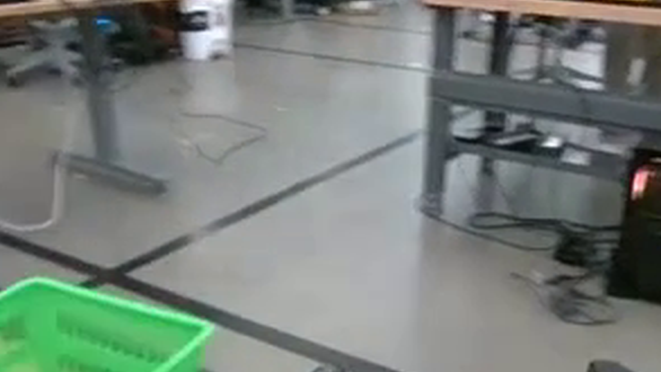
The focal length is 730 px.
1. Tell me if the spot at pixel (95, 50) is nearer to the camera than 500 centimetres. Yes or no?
Yes
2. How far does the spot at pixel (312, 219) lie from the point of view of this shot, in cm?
272 centimetres
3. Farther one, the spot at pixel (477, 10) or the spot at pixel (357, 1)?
The spot at pixel (357, 1)
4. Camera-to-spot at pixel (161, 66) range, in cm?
510 centimetres
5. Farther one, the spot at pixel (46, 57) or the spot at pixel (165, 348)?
The spot at pixel (46, 57)
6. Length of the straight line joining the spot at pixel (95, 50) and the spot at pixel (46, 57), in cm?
207 centimetres
